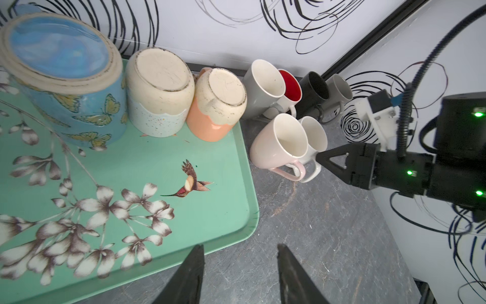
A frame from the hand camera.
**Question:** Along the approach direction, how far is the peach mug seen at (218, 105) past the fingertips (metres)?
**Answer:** 0.192 metres

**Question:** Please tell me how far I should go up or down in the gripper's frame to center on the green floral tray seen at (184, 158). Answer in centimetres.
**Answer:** Down: 5.0 centimetres

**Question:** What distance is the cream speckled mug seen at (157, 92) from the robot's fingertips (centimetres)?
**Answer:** 19.4 centimetres

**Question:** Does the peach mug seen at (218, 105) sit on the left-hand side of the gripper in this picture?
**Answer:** Yes

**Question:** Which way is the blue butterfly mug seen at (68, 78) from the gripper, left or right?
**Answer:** Left

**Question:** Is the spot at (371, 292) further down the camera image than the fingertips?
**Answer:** Yes

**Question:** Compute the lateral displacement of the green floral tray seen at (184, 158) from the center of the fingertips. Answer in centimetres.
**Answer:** Left: 9.8 centimetres

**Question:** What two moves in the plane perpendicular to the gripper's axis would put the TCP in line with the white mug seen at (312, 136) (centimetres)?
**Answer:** Right: 16.4 centimetres, down: 5.5 centimetres

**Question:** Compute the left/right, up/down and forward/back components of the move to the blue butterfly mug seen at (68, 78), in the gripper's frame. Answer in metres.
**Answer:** Left: 0.149 metres, up: 0.076 metres, forward: 0.096 metres

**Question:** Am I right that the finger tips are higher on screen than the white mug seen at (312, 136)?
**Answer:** No

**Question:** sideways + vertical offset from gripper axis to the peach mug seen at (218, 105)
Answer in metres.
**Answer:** Left: 0.033 metres, up: 0.034 metres

